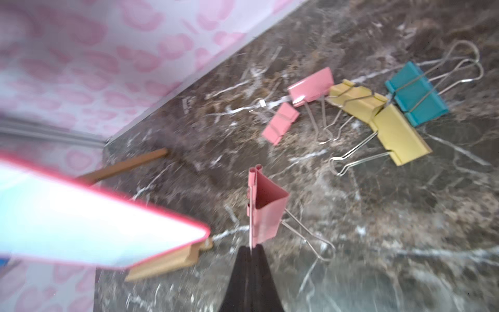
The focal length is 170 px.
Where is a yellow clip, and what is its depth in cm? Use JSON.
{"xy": [359, 101], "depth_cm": 17.6}
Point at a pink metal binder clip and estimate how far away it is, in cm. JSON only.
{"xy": [284, 117], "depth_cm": 23.1}
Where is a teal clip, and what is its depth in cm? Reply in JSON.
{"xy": [416, 96], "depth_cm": 16.0}
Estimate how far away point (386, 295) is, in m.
0.17
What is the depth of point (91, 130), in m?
0.61
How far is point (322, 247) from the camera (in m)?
0.20
